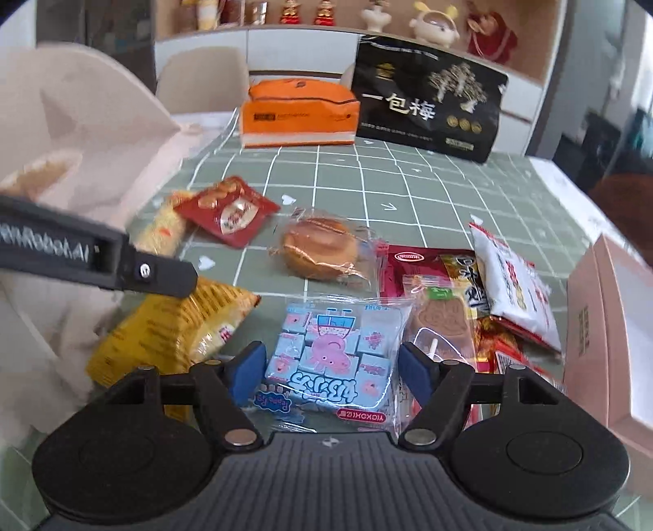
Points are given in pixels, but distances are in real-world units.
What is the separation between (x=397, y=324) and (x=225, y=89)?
1.079m

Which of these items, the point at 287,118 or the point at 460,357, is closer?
the point at 460,357

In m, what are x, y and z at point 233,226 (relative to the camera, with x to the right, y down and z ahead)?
(-0.076, -0.039, 0.230)

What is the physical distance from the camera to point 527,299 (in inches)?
7.09

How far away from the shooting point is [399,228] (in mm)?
266

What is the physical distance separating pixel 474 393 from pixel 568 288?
24.8cm

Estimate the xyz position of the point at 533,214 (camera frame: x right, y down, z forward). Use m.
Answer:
(0.266, -0.080, 0.329)

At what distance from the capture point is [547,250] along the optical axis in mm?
277

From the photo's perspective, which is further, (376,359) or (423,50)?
(423,50)

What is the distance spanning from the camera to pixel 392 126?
408mm

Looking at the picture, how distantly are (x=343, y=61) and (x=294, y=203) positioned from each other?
98.0cm

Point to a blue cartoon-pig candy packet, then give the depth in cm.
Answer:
[331,351], 15.2 cm

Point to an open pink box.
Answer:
[604, 311]

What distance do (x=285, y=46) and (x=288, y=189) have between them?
96.9cm

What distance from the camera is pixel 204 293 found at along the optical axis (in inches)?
6.10

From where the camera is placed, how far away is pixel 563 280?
0.800 feet

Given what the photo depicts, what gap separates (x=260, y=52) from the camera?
2.930 ft

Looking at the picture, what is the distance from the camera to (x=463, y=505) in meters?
0.036

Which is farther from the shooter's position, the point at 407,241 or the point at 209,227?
the point at 407,241
